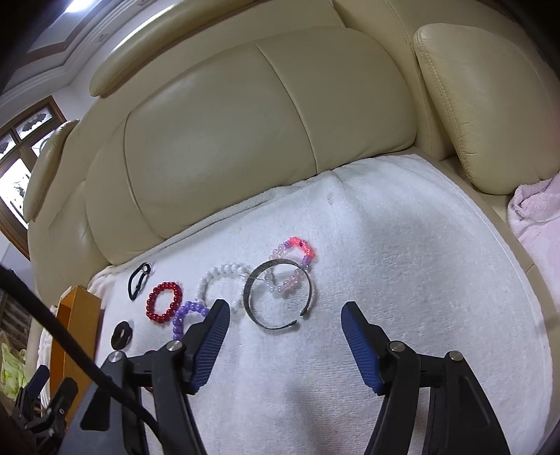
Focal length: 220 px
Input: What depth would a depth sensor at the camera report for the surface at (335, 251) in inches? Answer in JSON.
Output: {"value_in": 7.6}
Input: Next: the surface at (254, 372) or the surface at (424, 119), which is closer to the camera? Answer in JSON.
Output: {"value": "surface at (254, 372)"}
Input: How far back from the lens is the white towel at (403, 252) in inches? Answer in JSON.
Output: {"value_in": 6.5}
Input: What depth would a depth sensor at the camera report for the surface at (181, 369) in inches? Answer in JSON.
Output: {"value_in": 2.6}
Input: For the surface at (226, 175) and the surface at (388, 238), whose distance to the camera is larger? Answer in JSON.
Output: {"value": "surface at (226, 175)"}
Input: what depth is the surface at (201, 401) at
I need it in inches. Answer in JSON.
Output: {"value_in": 5.8}
